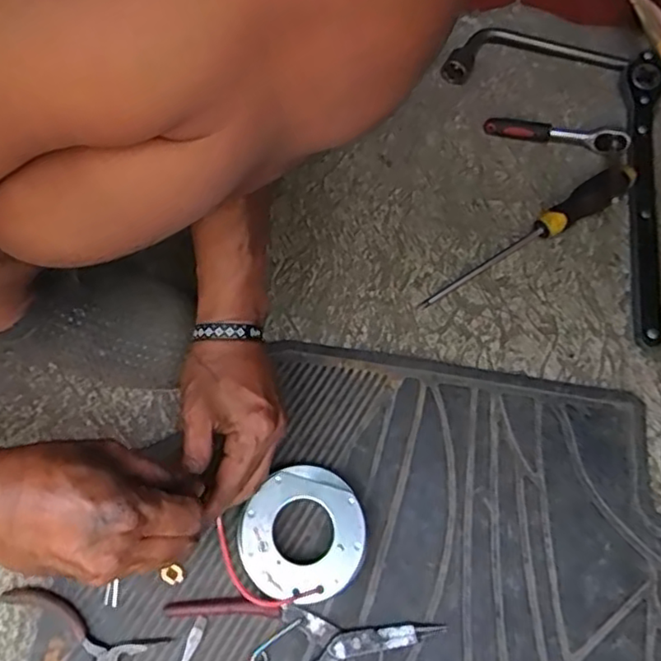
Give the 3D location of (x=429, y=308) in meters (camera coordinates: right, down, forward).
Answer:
(0.091, -0.022, 0.577)

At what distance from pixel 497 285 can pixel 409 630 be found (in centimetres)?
30.2

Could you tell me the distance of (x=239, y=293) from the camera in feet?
1.460

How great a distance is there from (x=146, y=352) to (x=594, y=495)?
14.72 inches

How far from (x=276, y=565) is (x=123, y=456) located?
0.486 ft

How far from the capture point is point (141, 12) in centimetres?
15.9

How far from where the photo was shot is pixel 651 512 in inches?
19.90

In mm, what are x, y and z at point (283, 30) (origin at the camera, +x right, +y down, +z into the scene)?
(-13, -87, 171)

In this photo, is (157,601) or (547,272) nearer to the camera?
(157,601)

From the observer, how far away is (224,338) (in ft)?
1.452

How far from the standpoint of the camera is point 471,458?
521 mm

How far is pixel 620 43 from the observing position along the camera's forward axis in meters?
0.715

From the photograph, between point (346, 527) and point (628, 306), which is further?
point (628, 306)

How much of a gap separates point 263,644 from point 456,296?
12.83 inches

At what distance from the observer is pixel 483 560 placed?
491 millimetres

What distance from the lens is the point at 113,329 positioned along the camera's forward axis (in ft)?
1.621

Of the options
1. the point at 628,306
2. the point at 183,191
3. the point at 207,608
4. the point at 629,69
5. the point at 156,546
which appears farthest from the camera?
the point at 629,69

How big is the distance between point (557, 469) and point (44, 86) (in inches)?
18.48

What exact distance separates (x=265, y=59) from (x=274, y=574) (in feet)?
1.228

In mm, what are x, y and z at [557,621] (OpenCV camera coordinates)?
(163, 207, 474)

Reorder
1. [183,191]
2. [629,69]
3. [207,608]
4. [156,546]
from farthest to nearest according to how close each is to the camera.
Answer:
[629,69], [207,608], [156,546], [183,191]

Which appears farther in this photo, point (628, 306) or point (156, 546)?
point (628, 306)

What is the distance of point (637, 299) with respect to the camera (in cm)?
58.6
